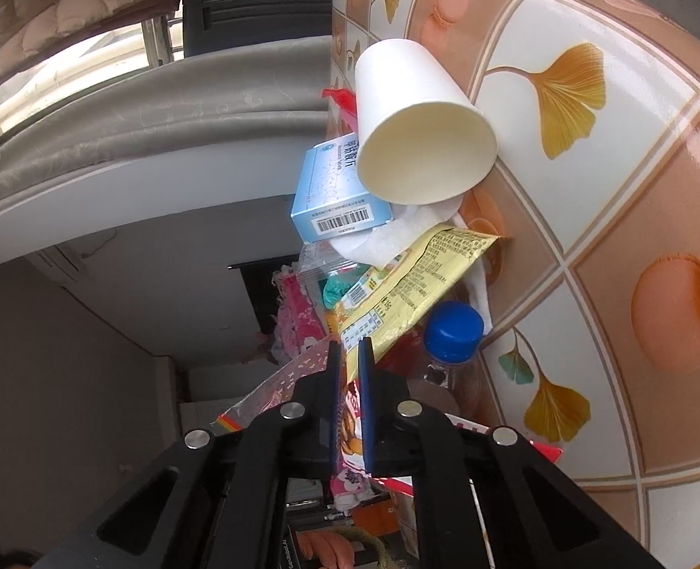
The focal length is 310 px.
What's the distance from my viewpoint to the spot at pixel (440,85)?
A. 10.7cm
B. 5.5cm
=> A. 10.7cm
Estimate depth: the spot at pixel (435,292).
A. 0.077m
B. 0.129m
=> B. 0.129m
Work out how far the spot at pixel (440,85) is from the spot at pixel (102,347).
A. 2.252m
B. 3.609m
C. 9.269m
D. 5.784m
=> B. 3.609m
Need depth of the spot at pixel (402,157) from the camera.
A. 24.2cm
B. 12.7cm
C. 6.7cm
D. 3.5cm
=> B. 12.7cm
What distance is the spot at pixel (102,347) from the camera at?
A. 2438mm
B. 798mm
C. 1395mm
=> A. 2438mm
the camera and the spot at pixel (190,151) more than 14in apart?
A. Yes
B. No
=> A. Yes
